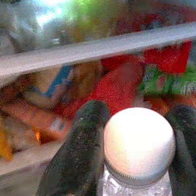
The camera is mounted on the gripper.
Verify: the white-capped bottle at (138, 161) has smaller depth from the camera than the green packet at (178, 82).
A. No
B. Yes
B

Of the surface at (108, 74) and the surface at (177, 133), is the latter farther from the camera?
A. No
B. Yes
A

How far apart, point to point, are the green packet at (178, 82) and the surface at (173, 110)?
A. 28 cm
B. 41 cm
B

What distance separates the surface at (44, 157) from the camera?
A. 46 cm
B. 99 cm
C. 217 cm
A

Which one is less deep in the scene, the surface at (38, 147) or the surface at (148, 134)?
A. the surface at (38, 147)
B. the surface at (148, 134)
B

Estimate the camera's range to the surface at (173, 110).
A. 9 cm
B. 19 cm
A

Less than 6.6 cm from the camera: is that where the surface at (173, 126) is?
A. Yes
B. No
B

What distance is there between the surface at (177, 133) and the white-capped bottle at (138, 161), in cm? Roughly is fine.
2 cm

